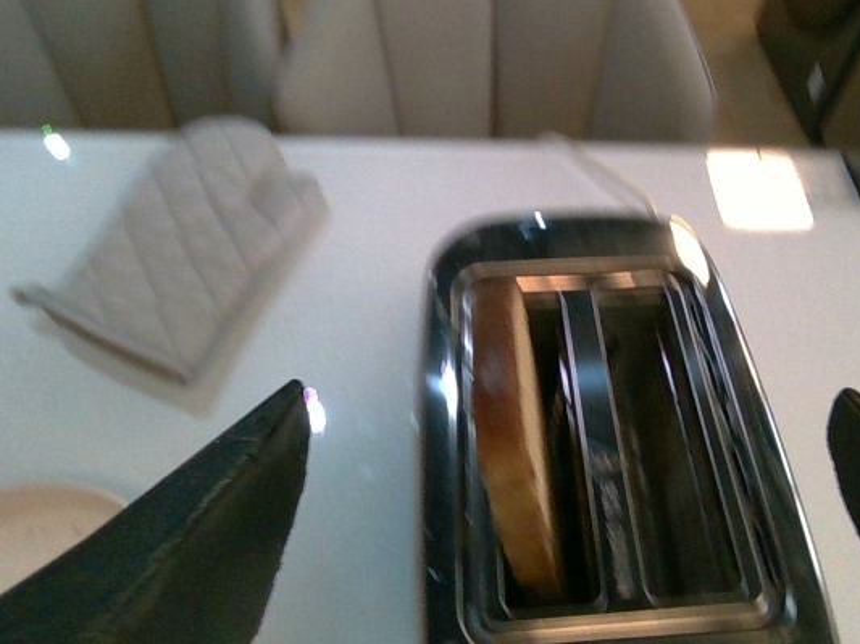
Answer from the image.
the toaster located at (444, 402) to the bread located at (512, 434) straight line (mm) ... 59
longest extent of the bread (mm) ... 140
far object the bread vs the toaster ... toaster
